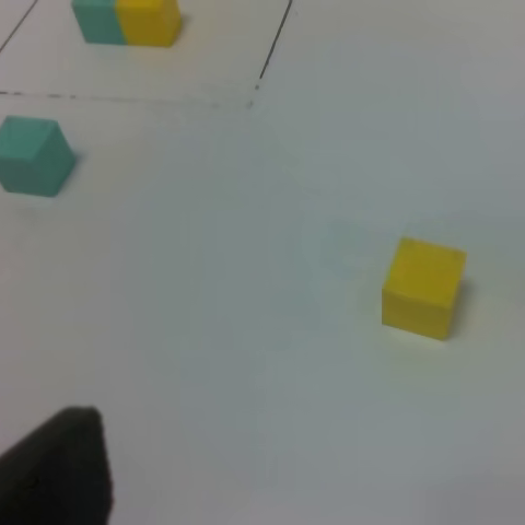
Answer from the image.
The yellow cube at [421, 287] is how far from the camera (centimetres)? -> Its depth is about 37.2 cm.
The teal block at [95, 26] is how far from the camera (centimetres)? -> Its depth is about 57.5 cm.
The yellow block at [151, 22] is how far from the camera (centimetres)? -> Its depth is about 56.1 cm.
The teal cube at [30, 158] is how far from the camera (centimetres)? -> Its depth is about 45.4 cm.
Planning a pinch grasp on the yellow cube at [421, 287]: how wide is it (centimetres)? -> 4.0 cm wide.
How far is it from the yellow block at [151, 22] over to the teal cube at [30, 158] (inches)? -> Close to 7.0 in.
